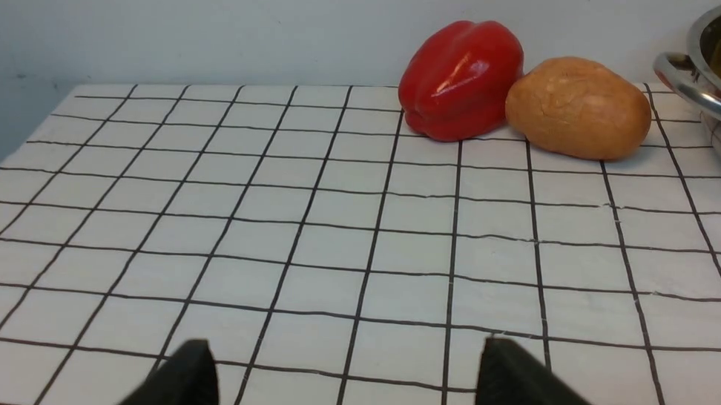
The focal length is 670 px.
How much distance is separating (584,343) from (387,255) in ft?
0.379

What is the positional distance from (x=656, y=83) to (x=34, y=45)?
53.0cm

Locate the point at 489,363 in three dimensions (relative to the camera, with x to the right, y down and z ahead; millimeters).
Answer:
(21, 26, 108)

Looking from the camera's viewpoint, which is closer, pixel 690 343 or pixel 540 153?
pixel 690 343

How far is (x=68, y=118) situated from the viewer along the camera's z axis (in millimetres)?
545

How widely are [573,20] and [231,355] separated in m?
0.378

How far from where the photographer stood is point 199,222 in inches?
16.54

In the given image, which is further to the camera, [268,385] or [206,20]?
[206,20]

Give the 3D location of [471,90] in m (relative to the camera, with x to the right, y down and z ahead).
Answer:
(0.077, -0.078, 0.471)

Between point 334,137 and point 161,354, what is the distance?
0.755 ft

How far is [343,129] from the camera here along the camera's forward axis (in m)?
0.515

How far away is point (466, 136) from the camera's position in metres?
0.494

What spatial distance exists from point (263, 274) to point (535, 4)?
311 millimetres

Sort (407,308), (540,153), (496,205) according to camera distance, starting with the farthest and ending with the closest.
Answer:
1. (540,153)
2. (496,205)
3. (407,308)

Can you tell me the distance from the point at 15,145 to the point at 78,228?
302 mm

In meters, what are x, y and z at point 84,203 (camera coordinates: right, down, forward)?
(-0.184, 0.001, 0.441)

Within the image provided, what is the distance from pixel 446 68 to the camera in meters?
0.470

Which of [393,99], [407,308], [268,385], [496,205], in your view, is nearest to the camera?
[268,385]

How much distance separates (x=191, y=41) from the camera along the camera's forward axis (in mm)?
575

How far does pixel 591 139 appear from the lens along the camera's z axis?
1.458 ft

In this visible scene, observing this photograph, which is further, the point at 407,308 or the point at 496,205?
the point at 496,205

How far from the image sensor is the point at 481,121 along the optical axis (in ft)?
1.605

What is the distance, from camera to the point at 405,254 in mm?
388
